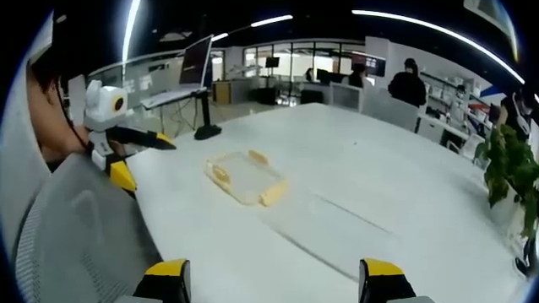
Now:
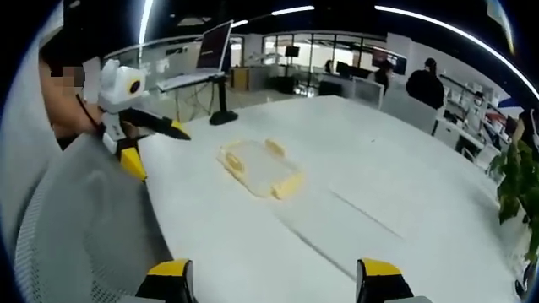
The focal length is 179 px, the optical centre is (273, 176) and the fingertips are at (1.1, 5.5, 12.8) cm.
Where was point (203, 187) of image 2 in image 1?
[192, 200]
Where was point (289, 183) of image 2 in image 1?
[275, 191]
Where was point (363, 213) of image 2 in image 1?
[350, 214]
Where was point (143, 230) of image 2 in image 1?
[137, 247]
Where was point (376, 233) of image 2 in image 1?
[365, 231]
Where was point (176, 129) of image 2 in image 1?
[161, 140]
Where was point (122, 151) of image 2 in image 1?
[111, 165]
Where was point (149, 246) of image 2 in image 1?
[144, 260]
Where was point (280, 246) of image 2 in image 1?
[271, 250]
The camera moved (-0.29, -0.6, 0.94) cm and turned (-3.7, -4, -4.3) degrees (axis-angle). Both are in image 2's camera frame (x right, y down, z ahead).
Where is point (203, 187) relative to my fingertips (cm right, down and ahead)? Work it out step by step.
Same point in image 1: (192, 200)
Lens distortion: small
With the camera's turn undone = (192, 200) rotated by (3.7, 4, 4.3) degrees = (206, 182)
Shift in y = 182 − 187 = -5 px, too small to triangulate
Depth ≈ 29.6 cm
Right of the camera ≈ -12.2 cm
Down from the camera ≈ 2.0 cm
Offset = (right, down, depth) − fingertips = (-12.2, 2.0, 29.6) − (1.1, 5.5, 12.8) = (-13.3, -3.5, 16.8) cm
Would the fingertips close on that exact spot? no
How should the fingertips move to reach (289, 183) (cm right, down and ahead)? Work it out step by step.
Same point in image 1: (275, 191)
Lens distortion: small
With the camera's turn undone = (275, 191) rotated by (3.7, 4, 4.3) degrees = (287, 180)
Shift in y = 180 − 183 = -3 px, too small to triangulate
Depth ≈ 30.7 cm
Right of the camera = (x − centre x) × depth / focal length = (289 − 273) × 30.7 / 179 = 2.7 cm
Down from the camera = (y − centre y) × depth / focal length = (183 − 176) × 30.7 / 179 = 1.2 cm
Offset = (right, down, depth) − fingertips = (2.7, 1.2, 30.7) − (1.1, 5.5, 12.8) = (1.6, -4.3, 17.9) cm
Would the fingertips close on that exact spot? no
